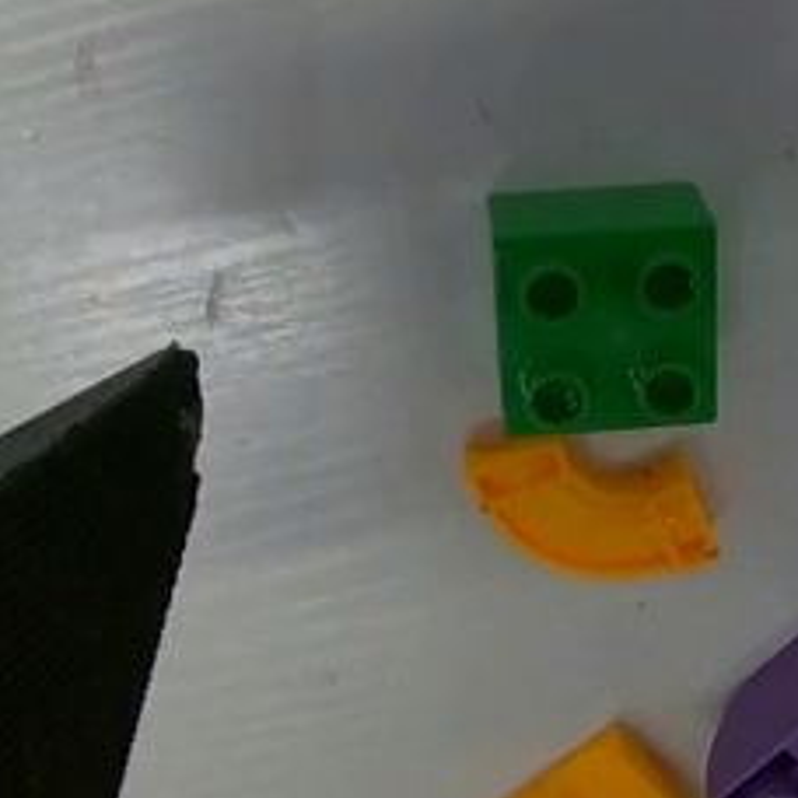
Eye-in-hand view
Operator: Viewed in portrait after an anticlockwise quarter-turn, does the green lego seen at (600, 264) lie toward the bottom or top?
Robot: Top
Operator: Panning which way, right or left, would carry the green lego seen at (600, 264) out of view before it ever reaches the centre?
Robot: Left
